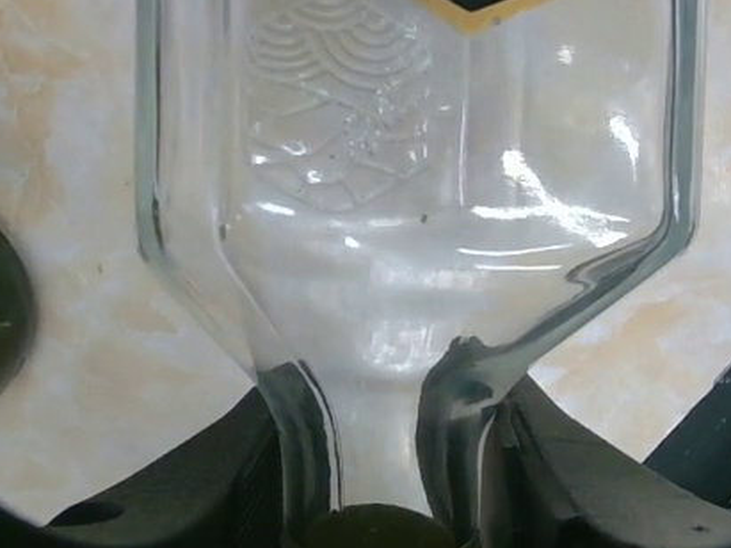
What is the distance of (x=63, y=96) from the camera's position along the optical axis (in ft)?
0.697

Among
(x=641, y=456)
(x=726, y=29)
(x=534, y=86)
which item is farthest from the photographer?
(x=641, y=456)

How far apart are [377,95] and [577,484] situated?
49mm

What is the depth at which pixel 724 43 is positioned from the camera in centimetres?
17.8

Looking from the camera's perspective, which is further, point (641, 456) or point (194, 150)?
point (641, 456)

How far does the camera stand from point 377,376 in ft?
0.330

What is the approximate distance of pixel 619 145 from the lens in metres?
0.088

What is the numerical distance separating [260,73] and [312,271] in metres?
0.024

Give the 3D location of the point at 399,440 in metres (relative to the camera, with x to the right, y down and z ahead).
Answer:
(0.005, 0.022, 0.103)

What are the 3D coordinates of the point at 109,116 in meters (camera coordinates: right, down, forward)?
(-0.070, -0.043, 0.212)

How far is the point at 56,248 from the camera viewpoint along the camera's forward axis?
22.9 centimetres

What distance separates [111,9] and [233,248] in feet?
0.440

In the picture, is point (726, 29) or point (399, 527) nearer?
point (399, 527)

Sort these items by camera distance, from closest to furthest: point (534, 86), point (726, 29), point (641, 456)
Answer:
1. point (534, 86)
2. point (726, 29)
3. point (641, 456)

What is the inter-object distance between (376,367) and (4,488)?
213mm

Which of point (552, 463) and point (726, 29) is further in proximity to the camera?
point (726, 29)

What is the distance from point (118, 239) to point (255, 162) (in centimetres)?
14.2

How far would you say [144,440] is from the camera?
0.246 m

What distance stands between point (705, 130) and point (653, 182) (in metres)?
0.112

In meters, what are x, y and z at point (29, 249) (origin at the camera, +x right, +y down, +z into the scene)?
(-0.099, -0.007, 0.230)

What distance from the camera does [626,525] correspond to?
0.219ft

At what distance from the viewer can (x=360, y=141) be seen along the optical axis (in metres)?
0.090

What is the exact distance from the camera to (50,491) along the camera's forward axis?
260 millimetres
